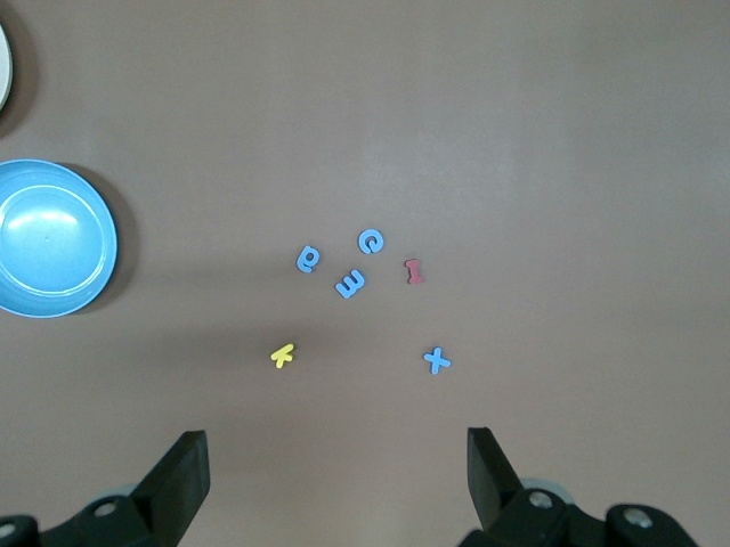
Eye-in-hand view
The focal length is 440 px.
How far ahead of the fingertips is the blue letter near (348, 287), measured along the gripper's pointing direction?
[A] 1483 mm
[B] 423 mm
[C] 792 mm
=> B
